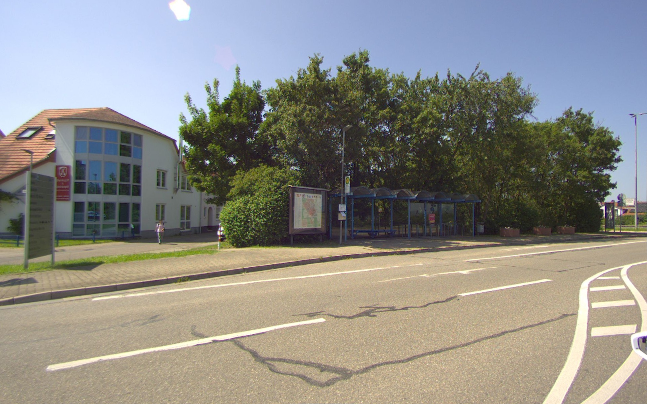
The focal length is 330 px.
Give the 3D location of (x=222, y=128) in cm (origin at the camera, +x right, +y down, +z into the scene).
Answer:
(-541, -383, 1737)

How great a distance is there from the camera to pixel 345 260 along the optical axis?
10.8 m

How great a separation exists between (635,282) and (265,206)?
1174 cm

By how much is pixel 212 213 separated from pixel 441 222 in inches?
993

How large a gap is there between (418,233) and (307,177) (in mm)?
9733

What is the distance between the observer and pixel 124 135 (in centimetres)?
2472

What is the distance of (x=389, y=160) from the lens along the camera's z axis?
25502mm

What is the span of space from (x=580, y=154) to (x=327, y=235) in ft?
84.4

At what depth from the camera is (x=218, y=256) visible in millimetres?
10281

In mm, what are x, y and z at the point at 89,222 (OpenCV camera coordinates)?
(-16764, 1198, 23518)

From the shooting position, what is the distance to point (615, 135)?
27204 millimetres

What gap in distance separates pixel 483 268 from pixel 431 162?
14.6m

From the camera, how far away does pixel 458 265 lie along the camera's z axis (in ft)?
31.3

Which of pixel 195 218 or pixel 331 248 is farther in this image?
pixel 195 218

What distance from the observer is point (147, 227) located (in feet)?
87.9

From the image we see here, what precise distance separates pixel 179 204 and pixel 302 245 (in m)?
21.6

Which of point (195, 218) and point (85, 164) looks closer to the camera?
point (85, 164)

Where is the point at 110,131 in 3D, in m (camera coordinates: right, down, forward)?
(-15.84, -5.19, 24.37)

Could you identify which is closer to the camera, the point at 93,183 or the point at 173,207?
the point at 93,183

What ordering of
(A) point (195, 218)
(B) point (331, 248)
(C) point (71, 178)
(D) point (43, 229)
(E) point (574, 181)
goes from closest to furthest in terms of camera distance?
(D) point (43, 229) → (B) point (331, 248) → (C) point (71, 178) → (E) point (574, 181) → (A) point (195, 218)

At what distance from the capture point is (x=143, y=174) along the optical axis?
2628cm

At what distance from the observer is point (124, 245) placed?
18.7 m

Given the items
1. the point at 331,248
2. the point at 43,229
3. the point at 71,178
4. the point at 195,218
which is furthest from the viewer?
the point at 195,218
